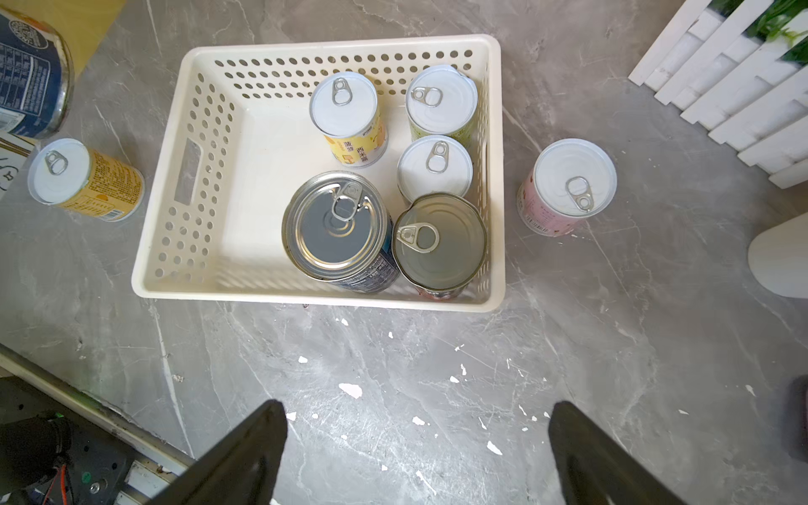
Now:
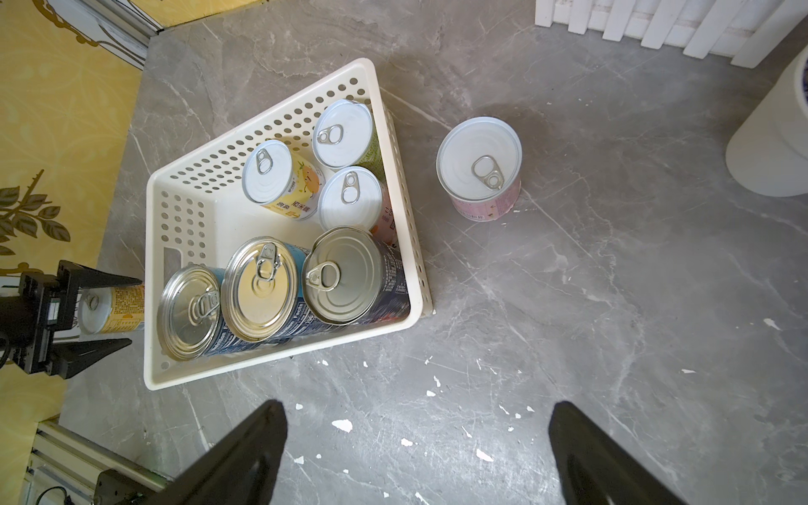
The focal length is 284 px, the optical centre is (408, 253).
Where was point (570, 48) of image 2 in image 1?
[652, 112]
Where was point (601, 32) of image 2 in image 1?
[681, 110]
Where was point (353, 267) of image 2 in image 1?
[452, 238]
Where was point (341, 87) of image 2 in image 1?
[453, 54]
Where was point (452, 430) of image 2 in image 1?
[468, 418]
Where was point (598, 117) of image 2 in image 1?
[660, 180]
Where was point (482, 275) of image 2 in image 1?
[530, 283]
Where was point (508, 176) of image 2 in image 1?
[599, 204]
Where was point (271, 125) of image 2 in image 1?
[362, 57]
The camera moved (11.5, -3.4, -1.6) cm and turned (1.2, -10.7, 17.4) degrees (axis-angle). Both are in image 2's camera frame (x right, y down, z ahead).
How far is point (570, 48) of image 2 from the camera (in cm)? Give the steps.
Same point in image 1: (652, 112)
Lens distortion: small, but non-square pixels can throw off triangulation
Depth ≈ 30.5 cm
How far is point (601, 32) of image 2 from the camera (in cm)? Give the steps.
Same point in image 1: (681, 110)
Lens distortion: small, but non-square pixels can throw off triangulation
Depth ≈ 29.7 cm
